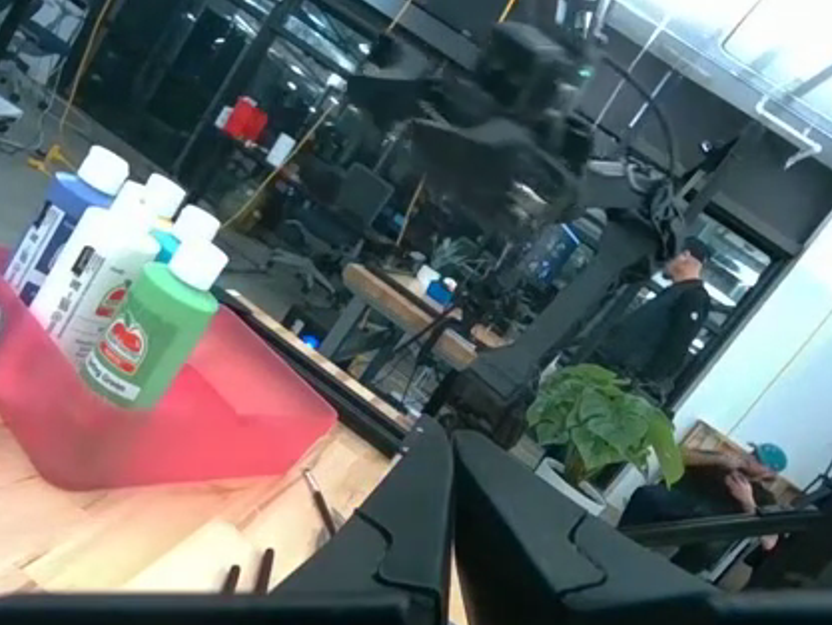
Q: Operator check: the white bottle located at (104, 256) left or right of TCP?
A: My answer: left.
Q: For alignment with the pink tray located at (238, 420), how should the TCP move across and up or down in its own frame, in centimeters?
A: The in-plane displacement from the gripper axis to the pink tray located at (238, 420) amounts to 12.6 cm to the left and 15.1 cm down.
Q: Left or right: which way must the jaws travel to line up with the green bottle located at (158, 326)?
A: Left for the green bottle located at (158, 326).
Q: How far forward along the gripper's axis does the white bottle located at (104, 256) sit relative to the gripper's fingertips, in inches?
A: Around 11.3 in forward.
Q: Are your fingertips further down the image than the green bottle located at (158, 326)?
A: Yes.
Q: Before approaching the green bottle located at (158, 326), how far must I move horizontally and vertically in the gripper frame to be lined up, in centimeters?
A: Go 14.9 cm to the left and 6.0 cm down.
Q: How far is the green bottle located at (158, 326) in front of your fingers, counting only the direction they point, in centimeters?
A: 25.3 cm from the fingertips.
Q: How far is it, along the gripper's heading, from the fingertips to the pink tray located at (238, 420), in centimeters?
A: That'd be 31.6 cm.
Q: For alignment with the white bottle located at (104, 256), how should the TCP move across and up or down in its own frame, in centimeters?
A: The sideways and vertical offset from the gripper's axis to the white bottle located at (104, 256) is 18.9 cm to the left and 2.7 cm down.
